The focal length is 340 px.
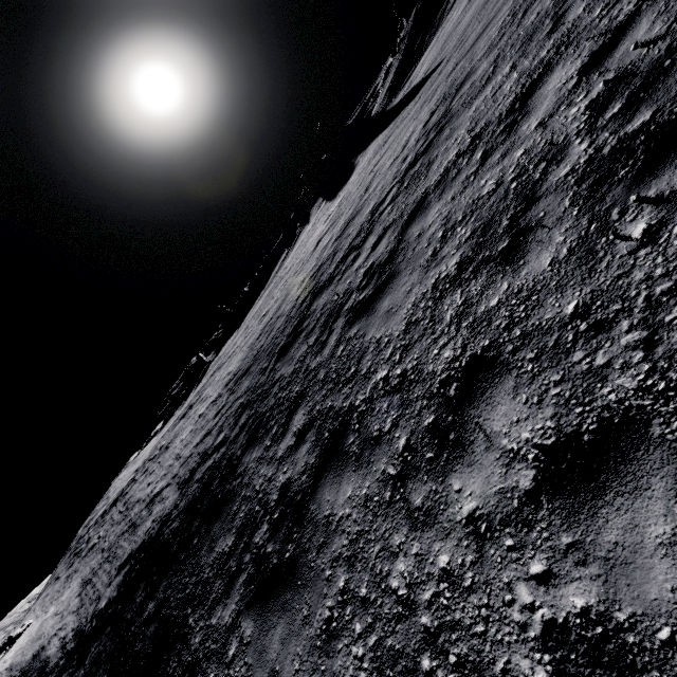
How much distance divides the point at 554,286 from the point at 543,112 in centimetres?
267

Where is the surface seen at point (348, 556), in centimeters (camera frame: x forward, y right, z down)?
(310, 9, 200)

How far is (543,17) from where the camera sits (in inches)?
208

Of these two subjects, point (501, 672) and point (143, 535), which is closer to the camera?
point (501, 672)

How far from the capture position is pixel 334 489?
3.85 m

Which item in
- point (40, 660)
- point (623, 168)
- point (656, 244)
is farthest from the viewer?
point (40, 660)

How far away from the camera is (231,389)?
13977mm

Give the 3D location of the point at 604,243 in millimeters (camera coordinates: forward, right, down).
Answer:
(2309, 1814, -646)

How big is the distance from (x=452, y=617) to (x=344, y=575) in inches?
49.9

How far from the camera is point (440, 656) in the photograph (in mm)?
1985

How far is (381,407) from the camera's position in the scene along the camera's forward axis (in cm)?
378

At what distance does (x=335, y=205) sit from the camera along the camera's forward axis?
17562 mm

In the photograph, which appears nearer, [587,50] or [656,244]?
[656,244]

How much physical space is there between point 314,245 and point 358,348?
452 inches

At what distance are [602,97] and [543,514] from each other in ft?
11.9

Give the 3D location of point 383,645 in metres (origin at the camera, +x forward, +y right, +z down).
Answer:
(2.35, 0.31, 2.13)

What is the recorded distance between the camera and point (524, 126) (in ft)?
13.4

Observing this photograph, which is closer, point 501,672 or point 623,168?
point 501,672

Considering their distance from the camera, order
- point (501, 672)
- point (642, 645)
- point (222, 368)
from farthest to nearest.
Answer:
point (222, 368)
point (501, 672)
point (642, 645)

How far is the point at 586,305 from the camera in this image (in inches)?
86.8

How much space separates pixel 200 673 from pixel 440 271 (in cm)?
620

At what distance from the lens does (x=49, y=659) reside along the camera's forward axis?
1295 cm

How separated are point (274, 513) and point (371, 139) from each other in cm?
2504
